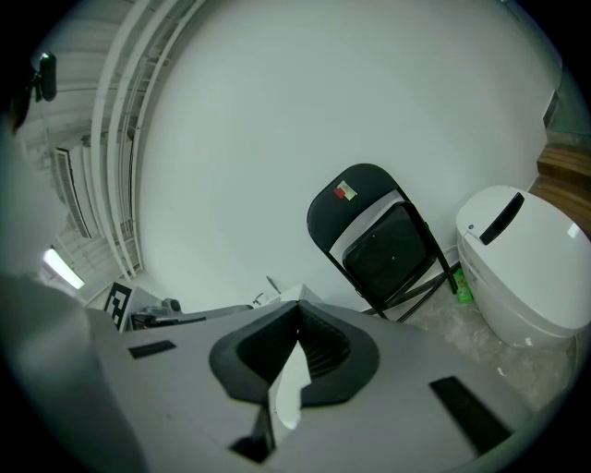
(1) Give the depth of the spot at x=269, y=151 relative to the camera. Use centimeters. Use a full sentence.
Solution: The estimated depth of the spot at x=269, y=151 from the camera is 64.6 cm.
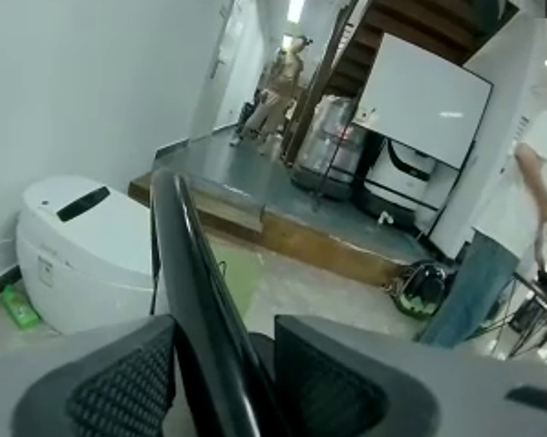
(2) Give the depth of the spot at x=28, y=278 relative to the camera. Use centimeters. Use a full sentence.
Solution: The estimated depth of the spot at x=28, y=278 from the camera is 74.7 cm.
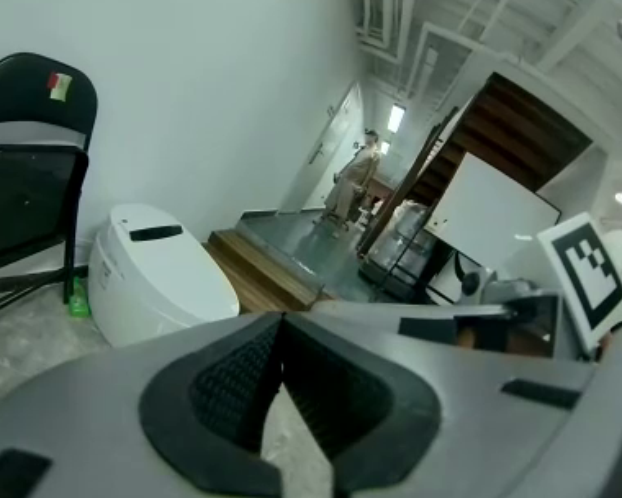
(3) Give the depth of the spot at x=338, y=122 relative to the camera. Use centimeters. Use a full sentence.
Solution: The estimated depth of the spot at x=338, y=122 from the camera is 318.2 cm.
